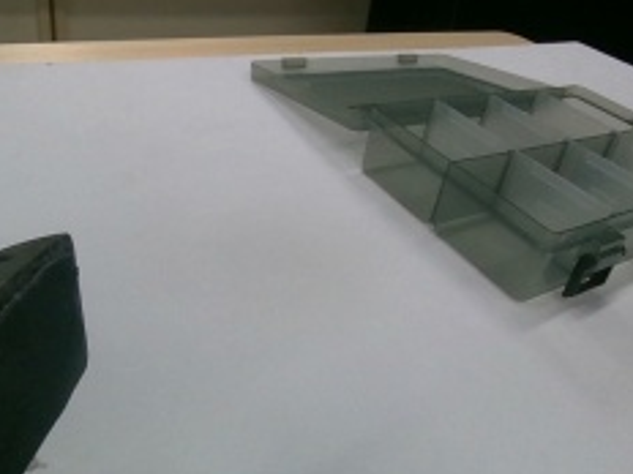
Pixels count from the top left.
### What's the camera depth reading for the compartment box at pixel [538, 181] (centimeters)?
Roughly 30.1cm

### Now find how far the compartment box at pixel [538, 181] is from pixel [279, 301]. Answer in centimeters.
Roughly 15.1cm

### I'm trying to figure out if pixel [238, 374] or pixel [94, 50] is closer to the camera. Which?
Pixel [238, 374]

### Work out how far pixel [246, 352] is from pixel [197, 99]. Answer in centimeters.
Roughly 22.1cm

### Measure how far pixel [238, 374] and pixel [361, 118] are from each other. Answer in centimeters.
Roughly 17.6cm

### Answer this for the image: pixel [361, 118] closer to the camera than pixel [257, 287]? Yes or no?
No

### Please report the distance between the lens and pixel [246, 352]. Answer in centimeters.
Roughly 21.9cm

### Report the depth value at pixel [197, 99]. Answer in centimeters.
Roughly 38.7cm

